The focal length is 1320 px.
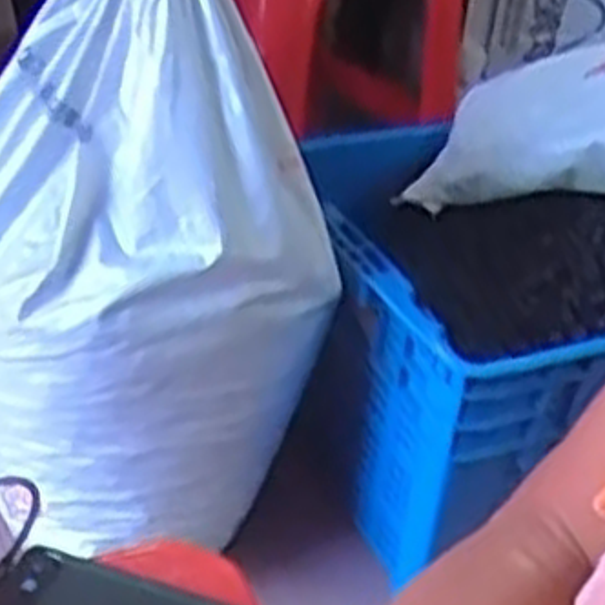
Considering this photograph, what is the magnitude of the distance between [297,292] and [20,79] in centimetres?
30.5

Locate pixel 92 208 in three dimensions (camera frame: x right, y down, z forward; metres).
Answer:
(-0.176, -0.079, 1.103)

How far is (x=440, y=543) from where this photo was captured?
115.8cm

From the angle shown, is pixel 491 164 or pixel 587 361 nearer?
pixel 587 361

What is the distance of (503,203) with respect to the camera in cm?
139.7

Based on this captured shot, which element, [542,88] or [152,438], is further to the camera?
[542,88]

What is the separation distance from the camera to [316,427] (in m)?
1.251

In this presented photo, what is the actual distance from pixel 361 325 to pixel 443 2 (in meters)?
0.715

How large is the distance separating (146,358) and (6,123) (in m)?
0.252

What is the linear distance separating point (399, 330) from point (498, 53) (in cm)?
94.5

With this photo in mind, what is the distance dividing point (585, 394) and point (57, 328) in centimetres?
44.0

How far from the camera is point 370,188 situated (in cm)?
143.6

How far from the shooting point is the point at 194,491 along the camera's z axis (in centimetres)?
115.5

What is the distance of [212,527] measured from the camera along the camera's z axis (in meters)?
1.209

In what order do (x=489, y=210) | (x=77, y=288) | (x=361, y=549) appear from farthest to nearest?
(x=489, y=210), (x=361, y=549), (x=77, y=288)

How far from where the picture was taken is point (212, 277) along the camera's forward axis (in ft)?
3.545

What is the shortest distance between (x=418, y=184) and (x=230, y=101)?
15.02 inches

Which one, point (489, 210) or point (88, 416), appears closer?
point (88, 416)

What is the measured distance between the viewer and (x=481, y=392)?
107.7 centimetres

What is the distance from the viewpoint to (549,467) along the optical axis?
1.377 feet

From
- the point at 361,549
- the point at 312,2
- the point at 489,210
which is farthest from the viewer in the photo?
the point at 312,2

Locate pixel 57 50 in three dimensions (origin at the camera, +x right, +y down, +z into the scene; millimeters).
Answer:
(-209, -216, 1132)

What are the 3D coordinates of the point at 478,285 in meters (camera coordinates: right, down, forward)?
(0.175, -0.016, 1.360)
